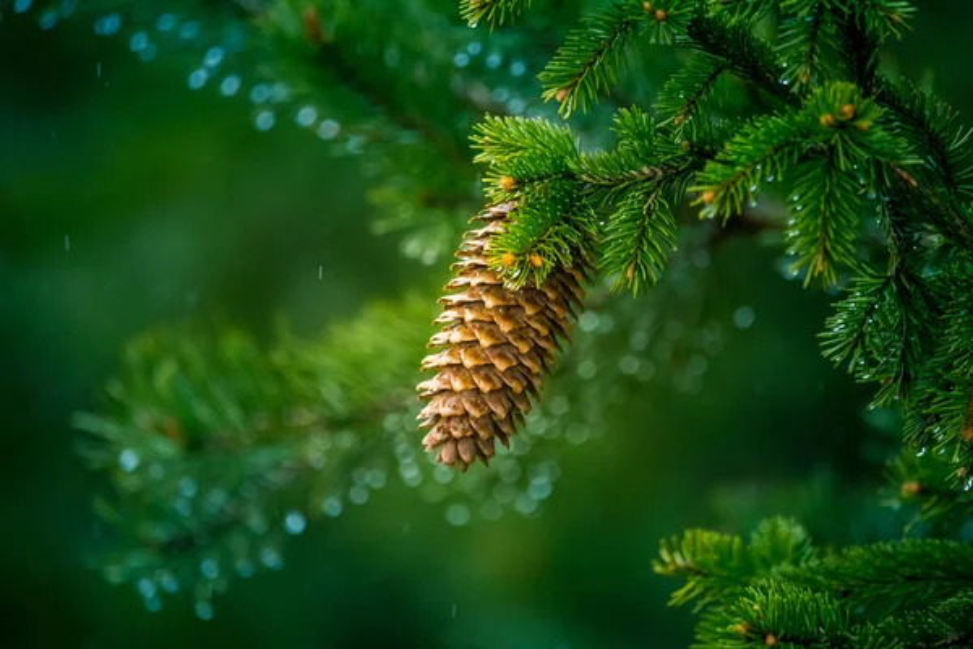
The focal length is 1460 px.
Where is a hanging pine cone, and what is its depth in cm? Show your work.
Position in the image: (490, 349)
Edge pixels: (454, 463), (513, 203)
Size in the image = √((513 - 454)² + (463 - 203)²) = 267 px
Real size ≈ 10.5 cm
Depth = focal length × real size / size in the image = 1460 × 10.5 / 267 = 57.4 cm
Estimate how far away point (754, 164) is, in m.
0.51
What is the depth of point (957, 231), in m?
0.56
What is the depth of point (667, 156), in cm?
54.9
